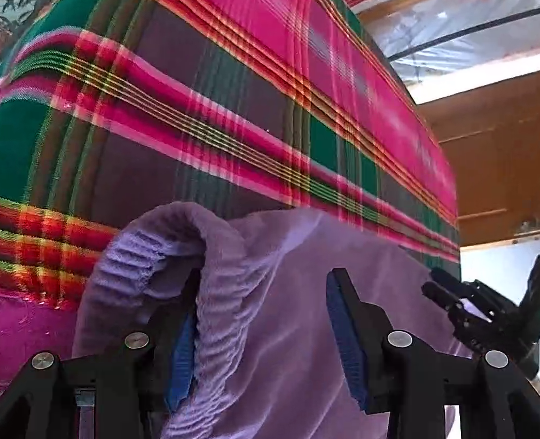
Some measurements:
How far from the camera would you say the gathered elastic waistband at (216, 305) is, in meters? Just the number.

0.104

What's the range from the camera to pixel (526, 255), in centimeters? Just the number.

117.9

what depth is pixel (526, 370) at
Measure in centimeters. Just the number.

24.8

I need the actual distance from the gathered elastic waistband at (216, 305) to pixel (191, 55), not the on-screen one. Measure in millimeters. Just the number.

123

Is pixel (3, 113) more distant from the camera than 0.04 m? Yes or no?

yes

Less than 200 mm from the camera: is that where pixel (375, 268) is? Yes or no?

no

